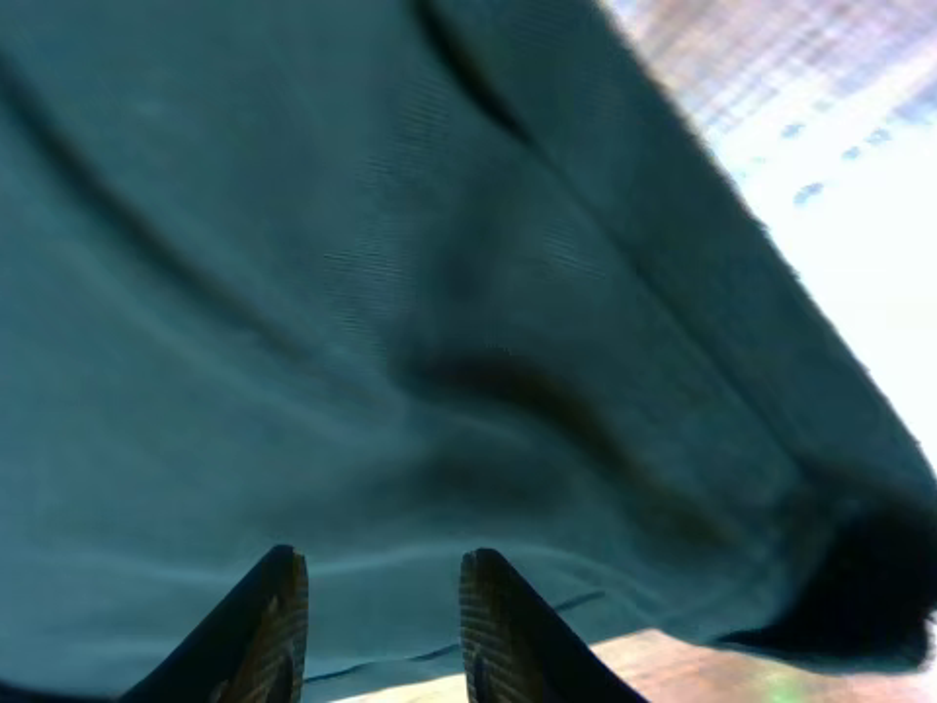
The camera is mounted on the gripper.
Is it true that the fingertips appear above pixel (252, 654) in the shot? yes
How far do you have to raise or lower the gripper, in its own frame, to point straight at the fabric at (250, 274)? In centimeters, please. 3.2cm up
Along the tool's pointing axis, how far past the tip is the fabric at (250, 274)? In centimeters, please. 5.1cm
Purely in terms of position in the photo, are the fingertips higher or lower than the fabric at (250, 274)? lower
